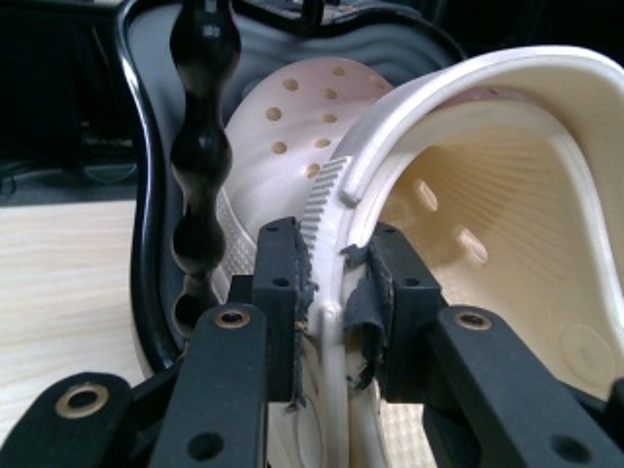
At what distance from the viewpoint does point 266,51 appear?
0.297 metres

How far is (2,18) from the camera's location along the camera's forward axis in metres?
1.370

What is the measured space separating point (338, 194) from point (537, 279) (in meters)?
0.115

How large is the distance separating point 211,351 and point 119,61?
0.792 feet

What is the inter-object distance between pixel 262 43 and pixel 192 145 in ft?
0.719

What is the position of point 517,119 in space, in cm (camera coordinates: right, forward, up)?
(6.0, 12.6, 3.3)

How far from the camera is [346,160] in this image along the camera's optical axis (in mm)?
93

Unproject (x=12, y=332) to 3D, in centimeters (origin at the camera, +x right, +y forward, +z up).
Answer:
(-22.0, 29.7, -7.2)

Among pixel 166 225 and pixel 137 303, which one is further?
pixel 166 225

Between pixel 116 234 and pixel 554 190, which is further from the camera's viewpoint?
pixel 116 234

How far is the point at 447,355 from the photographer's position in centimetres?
6.8

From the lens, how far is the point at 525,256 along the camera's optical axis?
0.566 feet

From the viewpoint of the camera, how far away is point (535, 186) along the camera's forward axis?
6.36 inches

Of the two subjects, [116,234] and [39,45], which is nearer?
[116,234]

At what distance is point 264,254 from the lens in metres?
0.090

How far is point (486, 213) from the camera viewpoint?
0.184m

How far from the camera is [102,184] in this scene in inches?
68.40

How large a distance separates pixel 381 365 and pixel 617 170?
0.094 m

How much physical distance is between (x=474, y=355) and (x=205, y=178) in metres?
0.071

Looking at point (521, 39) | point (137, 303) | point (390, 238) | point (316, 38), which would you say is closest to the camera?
point (390, 238)

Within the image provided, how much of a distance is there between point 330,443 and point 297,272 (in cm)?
3.4

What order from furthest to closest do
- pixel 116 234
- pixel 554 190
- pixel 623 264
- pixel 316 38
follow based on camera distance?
pixel 116 234 > pixel 316 38 > pixel 554 190 > pixel 623 264

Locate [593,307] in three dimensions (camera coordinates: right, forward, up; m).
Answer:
(0.091, 0.141, -0.024)
